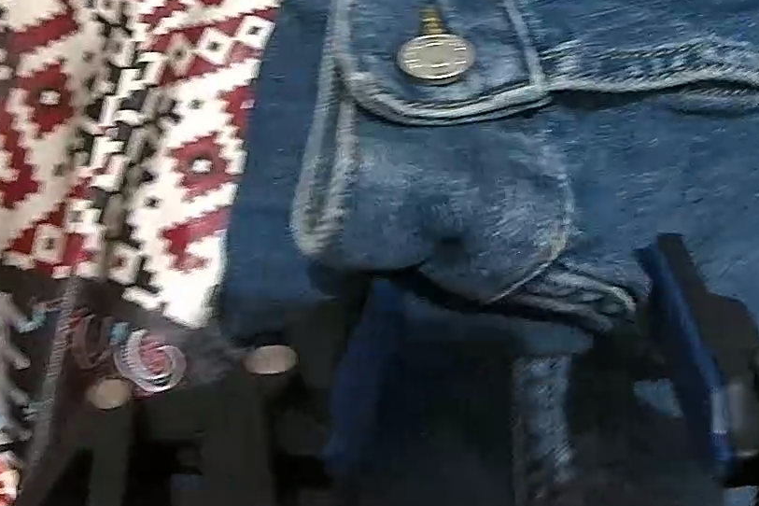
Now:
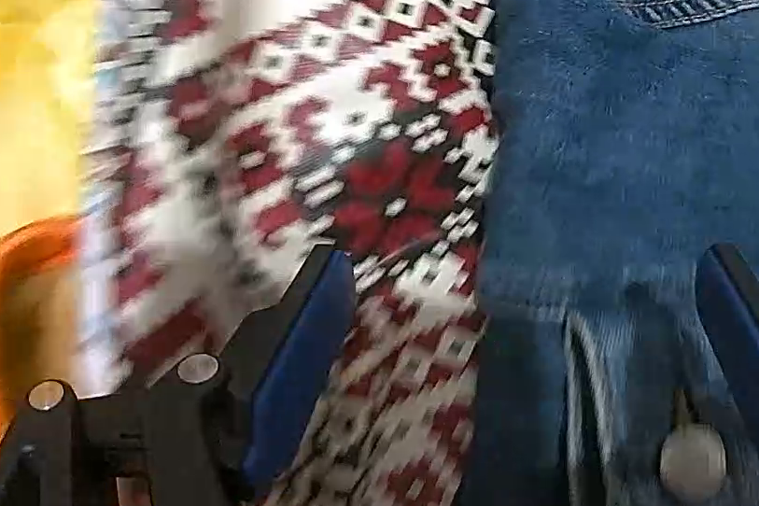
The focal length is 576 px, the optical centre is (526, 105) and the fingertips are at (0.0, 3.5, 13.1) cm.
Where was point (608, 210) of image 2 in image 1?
out of view
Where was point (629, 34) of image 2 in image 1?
out of view
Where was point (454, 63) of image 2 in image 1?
out of view
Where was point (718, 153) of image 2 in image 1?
out of view
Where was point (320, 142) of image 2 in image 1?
out of view
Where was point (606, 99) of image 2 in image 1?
out of view
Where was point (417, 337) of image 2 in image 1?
[221, 22]
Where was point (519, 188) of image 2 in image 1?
out of view
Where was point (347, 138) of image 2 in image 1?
out of view
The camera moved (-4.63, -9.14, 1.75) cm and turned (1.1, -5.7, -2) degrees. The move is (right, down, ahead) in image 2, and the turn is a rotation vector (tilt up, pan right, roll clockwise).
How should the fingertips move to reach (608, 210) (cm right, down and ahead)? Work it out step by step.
Match in image 1: out of view, so can't triangulate
Depth by eye ≈ 15.6 cm
Right of the camera = (x − centre x) × depth ÷ focal length = (608 − 526) × 15.6 ÷ 576 = 2.2 cm
Down from the camera = (y − centre y) × depth ÷ focal length = (210 − 105) × 15.6 ÷ 576 = 2.8 cm
From the fingertips = (right, down, depth) − fingertips = (2.2, 2.8, 15.6) − (0.0, 3.5, 13.1) = (2.2, -0.7, 2.5) cm
If I closed now, would that point be between the fingertips? no
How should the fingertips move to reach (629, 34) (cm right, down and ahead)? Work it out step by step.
Match in image 1: out of view, so can't triangulate
Depth by eye ≈ 17.6 cm
Right of the camera = (x − centre x) × depth ÷ focal length = (629 − 526) × 17.6 ÷ 576 = 3.1 cm
Down from the camera = (y − centre y) × depth ÷ focal length = (34 − 105) × 17.6 ÷ 576 = -2.2 cm
From the fingertips = (right, down, depth) − fingertips = (3.1, -2.2, 17.6) − (0.0, 3.5, 13.1) = (3.1, -5.7, 4.5) cm
If I closed now, would that point be between the fingertips? no
